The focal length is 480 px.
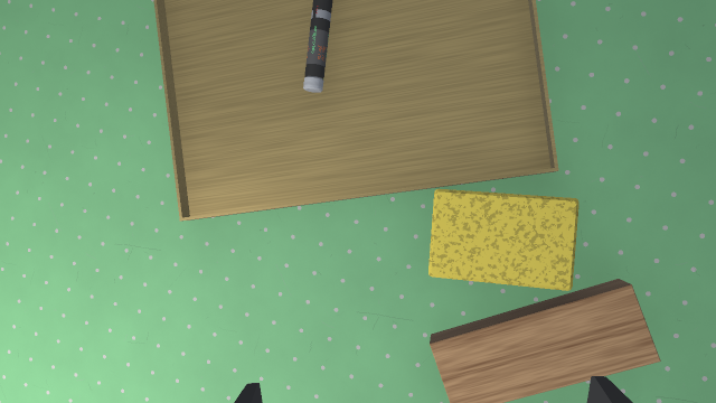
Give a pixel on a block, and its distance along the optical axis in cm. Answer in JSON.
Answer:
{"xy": [545, 345], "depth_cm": 30.4}

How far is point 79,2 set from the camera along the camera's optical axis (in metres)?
0.396

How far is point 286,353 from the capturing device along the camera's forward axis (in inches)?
14.28

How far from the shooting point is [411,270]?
1.132 ft

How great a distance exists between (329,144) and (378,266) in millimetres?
97

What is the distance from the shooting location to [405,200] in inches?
13.61

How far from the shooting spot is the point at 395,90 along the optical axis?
0.344 m

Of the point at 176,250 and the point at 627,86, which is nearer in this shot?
the point at 627,86

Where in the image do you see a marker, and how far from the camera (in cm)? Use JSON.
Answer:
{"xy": [318, 45], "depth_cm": 34.0}

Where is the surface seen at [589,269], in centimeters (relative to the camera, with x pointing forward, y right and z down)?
(32.3, 15.6, 4.6)

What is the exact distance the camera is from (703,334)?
12.20 inches

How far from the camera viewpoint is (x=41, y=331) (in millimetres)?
403

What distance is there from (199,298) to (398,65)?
0.234 m

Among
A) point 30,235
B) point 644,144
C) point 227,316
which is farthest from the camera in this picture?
point 30,235

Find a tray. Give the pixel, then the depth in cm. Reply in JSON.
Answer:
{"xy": [370, 110], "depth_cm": 34.7}

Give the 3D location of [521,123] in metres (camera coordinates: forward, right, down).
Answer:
(0.328, 0.112, -0.053)

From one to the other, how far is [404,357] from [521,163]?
160 millimetres

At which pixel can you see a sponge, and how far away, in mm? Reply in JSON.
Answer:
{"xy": [503, 239], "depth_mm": 304}

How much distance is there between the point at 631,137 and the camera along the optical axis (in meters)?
0.318

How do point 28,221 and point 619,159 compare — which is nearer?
point 619,159

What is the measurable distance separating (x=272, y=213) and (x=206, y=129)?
0.084 meters
